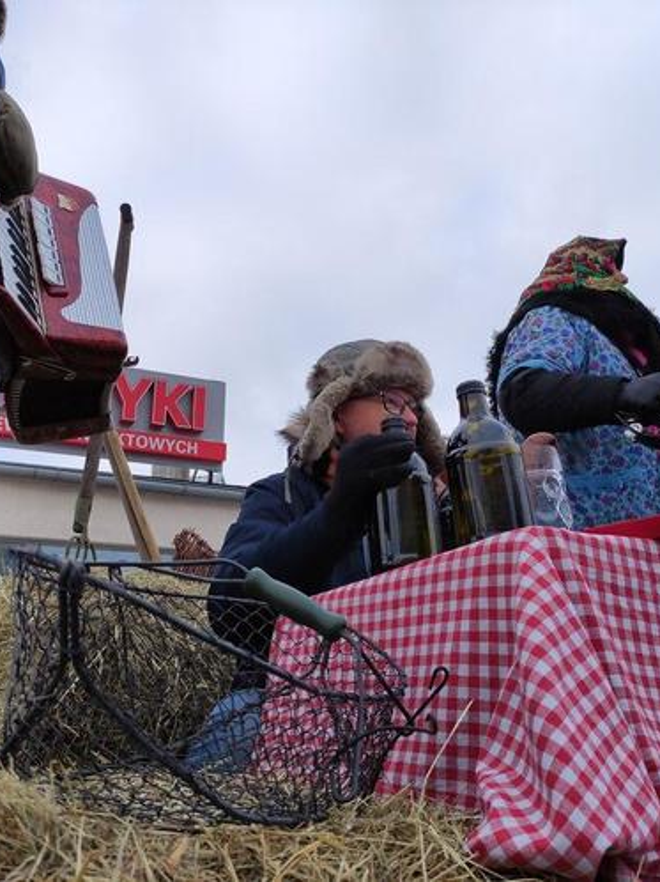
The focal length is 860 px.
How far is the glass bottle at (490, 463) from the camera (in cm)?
153.5
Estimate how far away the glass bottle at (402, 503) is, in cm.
176.3
